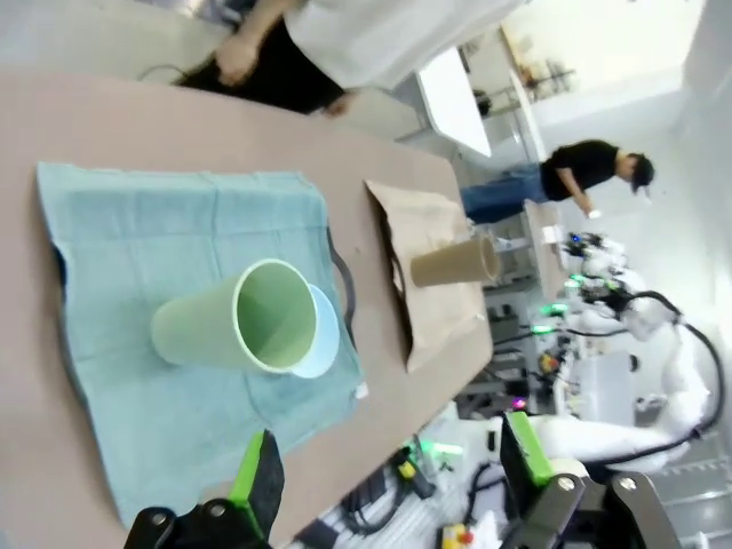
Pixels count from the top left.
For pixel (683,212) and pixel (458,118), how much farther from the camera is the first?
211.6 centimeters.
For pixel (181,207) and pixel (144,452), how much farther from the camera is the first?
8.1 centimeters.
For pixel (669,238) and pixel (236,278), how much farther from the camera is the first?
337.0 centimeters.
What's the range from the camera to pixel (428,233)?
92.3 centimeters.
